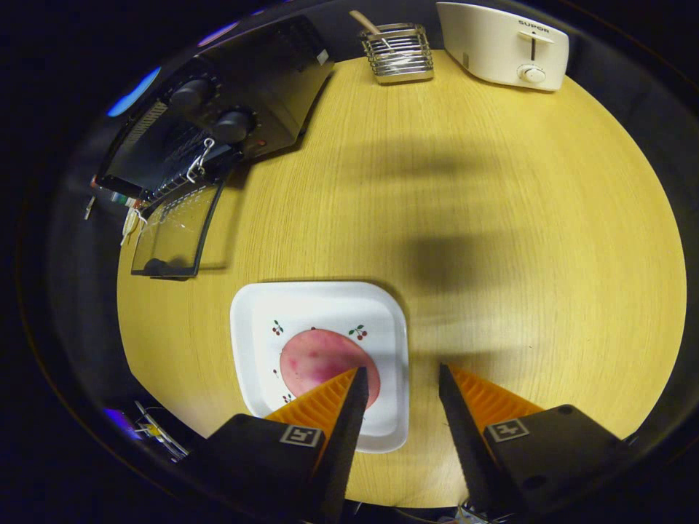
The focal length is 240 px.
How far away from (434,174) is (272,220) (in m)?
0.153

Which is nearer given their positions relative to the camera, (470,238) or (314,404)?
(314,404)

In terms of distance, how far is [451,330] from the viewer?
0.152 metres

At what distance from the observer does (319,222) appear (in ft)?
0.657

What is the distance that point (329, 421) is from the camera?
85mm

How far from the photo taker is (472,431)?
0.062 metres

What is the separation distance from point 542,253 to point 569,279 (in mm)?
34

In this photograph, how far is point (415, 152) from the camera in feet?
0.582

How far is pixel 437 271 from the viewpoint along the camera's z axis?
161mm

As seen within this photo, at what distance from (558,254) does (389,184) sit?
0.149 m

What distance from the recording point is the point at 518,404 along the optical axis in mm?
71

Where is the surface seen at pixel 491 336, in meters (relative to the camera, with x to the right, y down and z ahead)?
(0.099, 0.062, 0.140)

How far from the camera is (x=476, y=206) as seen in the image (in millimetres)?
154

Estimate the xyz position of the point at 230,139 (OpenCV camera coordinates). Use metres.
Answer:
(-0.119, -0.129, 0.174)

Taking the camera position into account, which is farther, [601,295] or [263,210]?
[263,210]

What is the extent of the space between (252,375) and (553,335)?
272mm

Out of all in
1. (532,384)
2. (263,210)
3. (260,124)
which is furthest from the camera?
(263,210)
